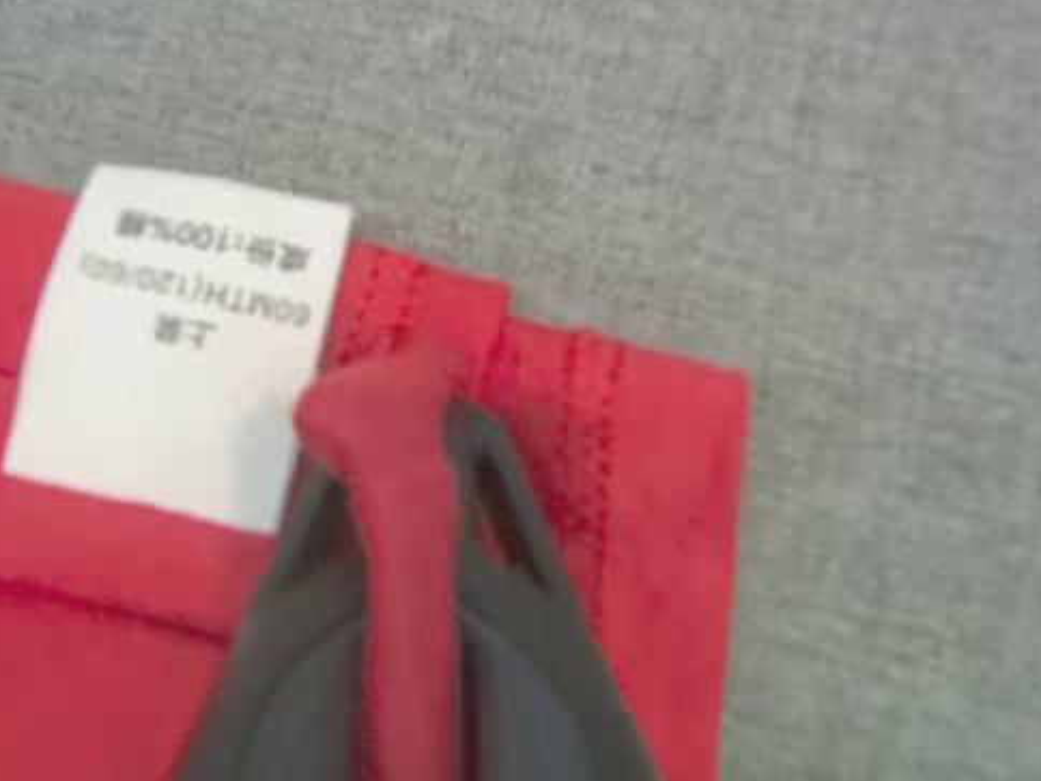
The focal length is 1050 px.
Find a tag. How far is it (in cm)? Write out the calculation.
Pixel: (186, 341)
Edge pixels: (139, 501), (216, 179)
Span in pixels = √((216 - 139)² + (501 - 179)²) = 331 px
Physical span ≈ 3.2 cm
Distance from the camera = focal length × physical span / span in pixels = 1050 × 3.2 / 331 = 10.2 cm
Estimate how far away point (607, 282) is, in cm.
10.6
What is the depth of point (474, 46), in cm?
11.0
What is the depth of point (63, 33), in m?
0.113
